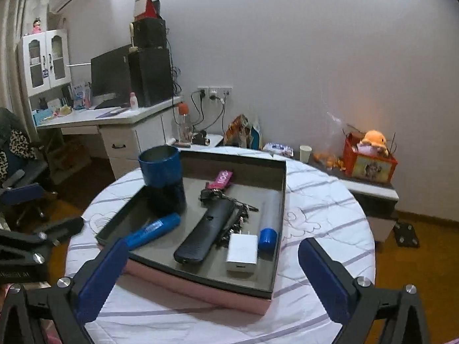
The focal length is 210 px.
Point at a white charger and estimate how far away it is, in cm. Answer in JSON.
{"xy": [242, 252], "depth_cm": 24.9}
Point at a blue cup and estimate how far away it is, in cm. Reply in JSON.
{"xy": [160, 167], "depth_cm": 29.2}
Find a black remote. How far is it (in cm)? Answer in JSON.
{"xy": [204, 236], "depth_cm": 27.6}
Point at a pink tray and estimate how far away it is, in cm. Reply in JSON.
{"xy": [196, 292], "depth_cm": 20.2}
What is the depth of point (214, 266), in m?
0.259
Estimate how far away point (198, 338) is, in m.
0.167
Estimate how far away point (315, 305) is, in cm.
18.6
